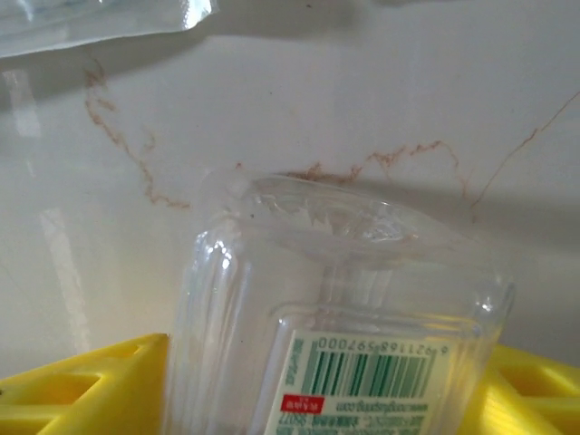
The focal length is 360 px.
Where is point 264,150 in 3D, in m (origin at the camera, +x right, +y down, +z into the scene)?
(-0.007, -0.018, 0.096)

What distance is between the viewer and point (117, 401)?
0.219 ft

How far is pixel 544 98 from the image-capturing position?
0.108 meters

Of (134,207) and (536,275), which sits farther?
(536,275)

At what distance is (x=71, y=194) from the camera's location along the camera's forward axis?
90mm

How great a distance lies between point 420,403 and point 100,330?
87mm

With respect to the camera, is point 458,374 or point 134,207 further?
point 134,207

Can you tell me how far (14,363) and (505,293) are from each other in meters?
0.158

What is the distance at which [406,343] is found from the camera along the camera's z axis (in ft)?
0.200

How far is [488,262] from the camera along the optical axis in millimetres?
121

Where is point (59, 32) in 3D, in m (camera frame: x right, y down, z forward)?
(-0.050, -0.040, 0.076)

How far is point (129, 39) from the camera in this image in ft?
0.269

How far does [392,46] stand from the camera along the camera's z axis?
0.095 meters

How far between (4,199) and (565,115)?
0.161 meters

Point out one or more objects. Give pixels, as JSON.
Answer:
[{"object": "clear white-capped bottle", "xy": [335, 317]}, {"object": "clear plastic packet", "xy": [91, 18]}]

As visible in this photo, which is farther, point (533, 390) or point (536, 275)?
point (536, 275)

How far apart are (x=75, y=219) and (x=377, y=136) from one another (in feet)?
0.277

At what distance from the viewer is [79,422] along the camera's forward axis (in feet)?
0.184
